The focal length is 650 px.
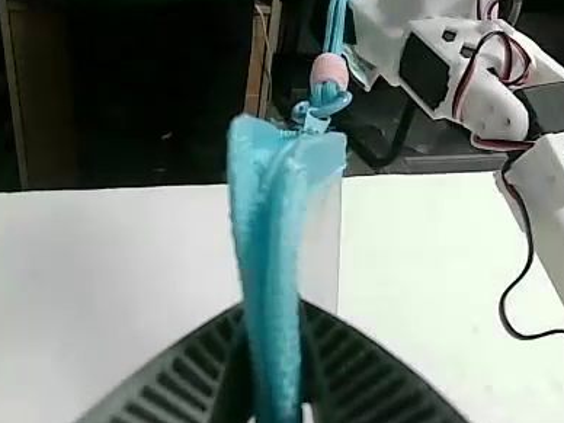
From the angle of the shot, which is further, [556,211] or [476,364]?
[476,364]

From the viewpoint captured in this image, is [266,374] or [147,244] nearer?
[266,374]

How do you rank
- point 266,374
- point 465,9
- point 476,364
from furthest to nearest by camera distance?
point 476,364 > point 465,9 > point 266,374

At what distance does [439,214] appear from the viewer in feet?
2.368

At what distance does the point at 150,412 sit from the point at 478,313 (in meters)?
0.535

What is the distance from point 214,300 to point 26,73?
1016 mm

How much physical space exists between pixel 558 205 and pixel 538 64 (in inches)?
3.84

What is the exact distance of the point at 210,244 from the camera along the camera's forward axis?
62.4 cm

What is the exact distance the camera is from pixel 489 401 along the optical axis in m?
0.510

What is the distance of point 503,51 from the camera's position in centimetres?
36.7

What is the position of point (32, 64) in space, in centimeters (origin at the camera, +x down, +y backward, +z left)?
(-30.5, -137.4, 51.7)

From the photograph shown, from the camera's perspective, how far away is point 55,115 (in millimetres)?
1452

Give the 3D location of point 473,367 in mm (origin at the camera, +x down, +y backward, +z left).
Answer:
(127, -538, -156)

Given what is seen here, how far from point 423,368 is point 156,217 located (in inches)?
11.50

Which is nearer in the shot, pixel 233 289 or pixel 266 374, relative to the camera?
pixel 266 374

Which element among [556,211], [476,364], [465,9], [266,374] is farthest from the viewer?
[476,364]

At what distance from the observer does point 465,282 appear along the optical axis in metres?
0.626

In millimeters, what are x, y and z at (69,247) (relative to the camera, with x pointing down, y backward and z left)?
(32, -598, 190)

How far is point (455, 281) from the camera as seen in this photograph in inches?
24.65

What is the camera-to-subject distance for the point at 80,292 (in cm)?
55.1

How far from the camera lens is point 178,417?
98 millimetres

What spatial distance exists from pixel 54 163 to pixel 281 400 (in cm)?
150.7

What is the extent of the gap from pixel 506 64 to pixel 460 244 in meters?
0.340
